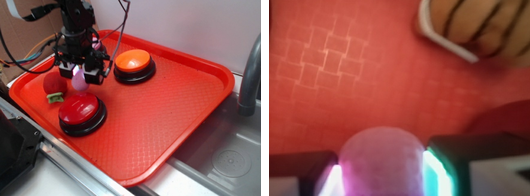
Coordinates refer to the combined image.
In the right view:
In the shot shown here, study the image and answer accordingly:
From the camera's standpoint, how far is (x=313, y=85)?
0.277 ft

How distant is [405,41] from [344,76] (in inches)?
1.34

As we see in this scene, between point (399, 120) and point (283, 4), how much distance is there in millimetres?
75

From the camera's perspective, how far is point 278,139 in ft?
0.263

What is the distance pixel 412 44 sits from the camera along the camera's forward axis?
0.319ft

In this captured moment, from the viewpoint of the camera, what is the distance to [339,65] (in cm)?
8.8

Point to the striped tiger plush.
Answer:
(500,2)

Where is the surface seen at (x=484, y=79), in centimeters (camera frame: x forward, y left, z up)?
(10.8, -4.6, 1.0)

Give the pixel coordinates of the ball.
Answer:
[382,178]

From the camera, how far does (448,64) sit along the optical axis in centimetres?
10.2

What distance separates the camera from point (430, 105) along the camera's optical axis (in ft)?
0.325

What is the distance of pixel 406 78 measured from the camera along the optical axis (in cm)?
9.6

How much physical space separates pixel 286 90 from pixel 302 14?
0.114ft

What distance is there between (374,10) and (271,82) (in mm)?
57

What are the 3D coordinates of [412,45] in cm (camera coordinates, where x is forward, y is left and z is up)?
(9.7, -0.6, 2.6)

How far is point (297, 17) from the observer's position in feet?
0.271
